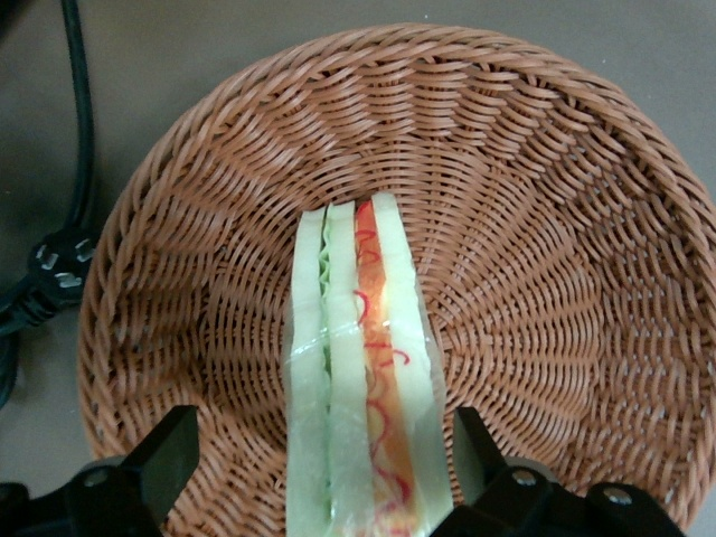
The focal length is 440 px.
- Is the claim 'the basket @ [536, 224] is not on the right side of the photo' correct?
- no
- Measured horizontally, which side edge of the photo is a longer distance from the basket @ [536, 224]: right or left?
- left
